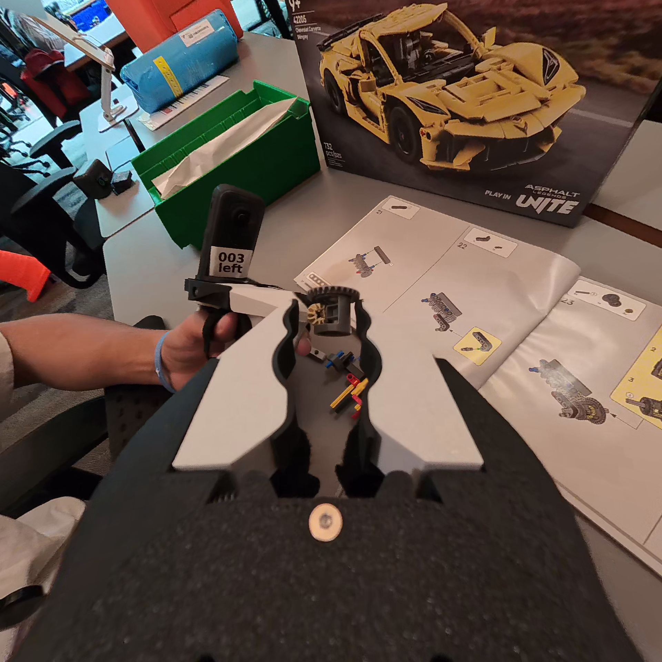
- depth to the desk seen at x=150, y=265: 508mm
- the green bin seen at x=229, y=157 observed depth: 399mm
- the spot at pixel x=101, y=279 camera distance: 1838mm
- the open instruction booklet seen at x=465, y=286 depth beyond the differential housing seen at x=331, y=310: 156mm
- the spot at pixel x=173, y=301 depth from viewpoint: 442mm
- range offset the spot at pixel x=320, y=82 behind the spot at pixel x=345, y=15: 79mm
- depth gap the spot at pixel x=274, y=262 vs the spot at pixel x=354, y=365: 124mm
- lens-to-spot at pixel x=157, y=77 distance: 847mm
